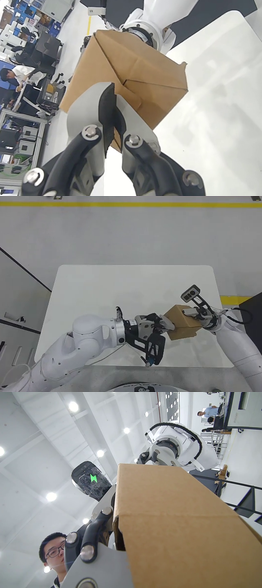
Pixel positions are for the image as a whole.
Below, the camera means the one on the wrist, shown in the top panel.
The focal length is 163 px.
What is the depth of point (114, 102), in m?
0.123
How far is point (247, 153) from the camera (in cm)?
31.6
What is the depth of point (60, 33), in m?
5.651
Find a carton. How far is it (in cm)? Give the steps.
Location: (134, 69)
Opposite edges: (78, 64), (175, 105)
Span in pixels = sqrt((175 - 78)^2 + (105 - 64)^2) = 105 px
Real span ≈ 9.9 cm
Depth = focal length * real span / span in pixels = 163 * 9.9 / 105 = 15.4 cm
